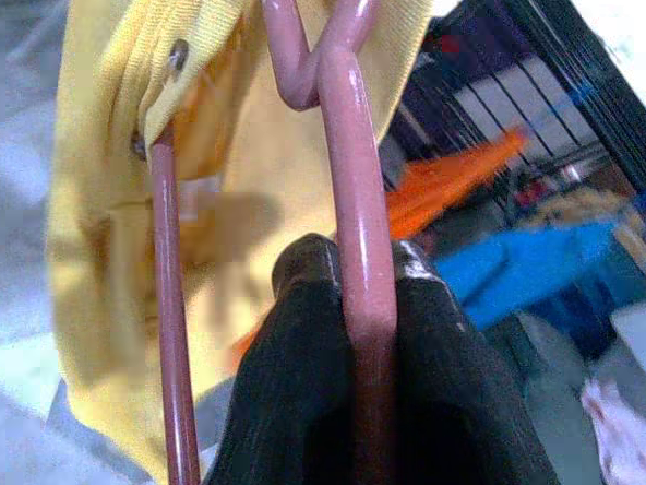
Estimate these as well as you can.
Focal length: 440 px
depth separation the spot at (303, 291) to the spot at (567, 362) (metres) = 0.845
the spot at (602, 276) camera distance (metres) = 1.018
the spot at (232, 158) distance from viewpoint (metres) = 0.167
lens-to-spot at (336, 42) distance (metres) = 0.073
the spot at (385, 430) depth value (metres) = 0.063
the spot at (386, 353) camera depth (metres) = 0.065
